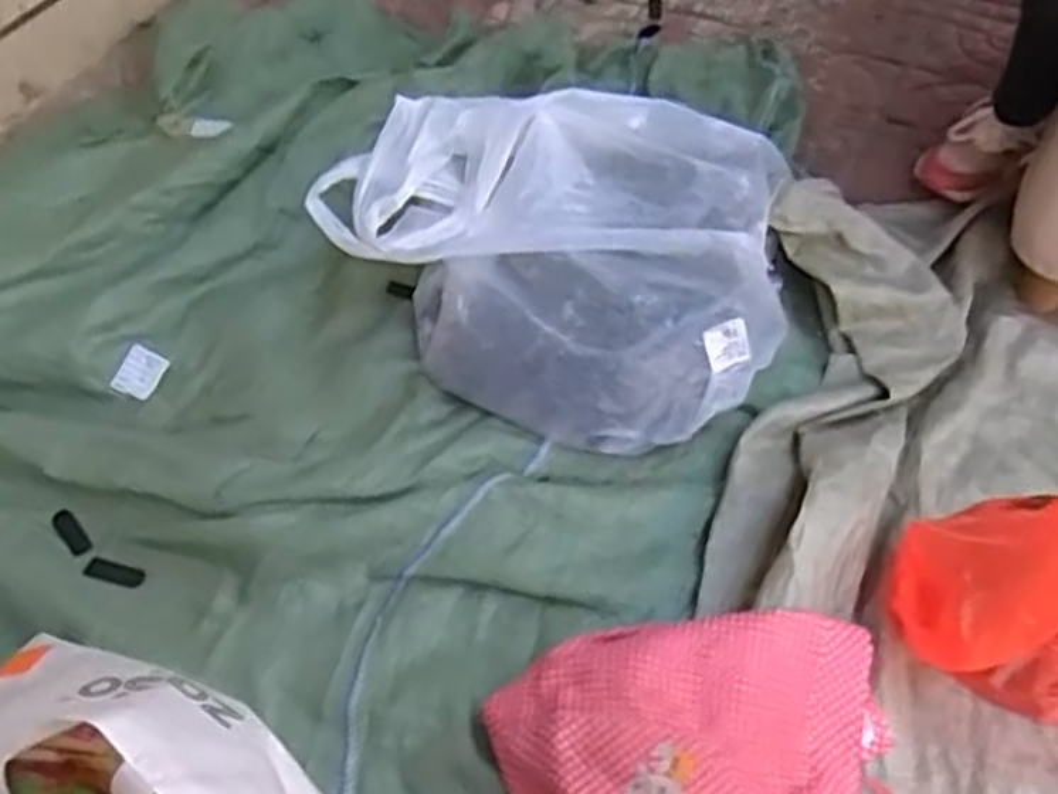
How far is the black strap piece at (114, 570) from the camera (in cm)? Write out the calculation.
Endpoints: (86, 564), (143, 581)
Real size ≈ 5.3 cm
Apparent size = √((143 - 86)² + (581 - 564)²) = 59 px
Focal length ≈ 1040 px
Distance from the camera = focal length × real size / apparent size = 1040 × 5.3 / 59 = 93.4 cm
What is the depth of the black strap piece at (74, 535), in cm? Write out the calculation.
Endpoints: (57, 512), (84, 553)
Real size ≈ 4.6 cm
Apparent size = √((84 - 57)² + (553 - 512)²) = 49 px
Distance from the camera = focal length × real size / apparent size = 1040 × 4.6 / 49 = 97.6 cm
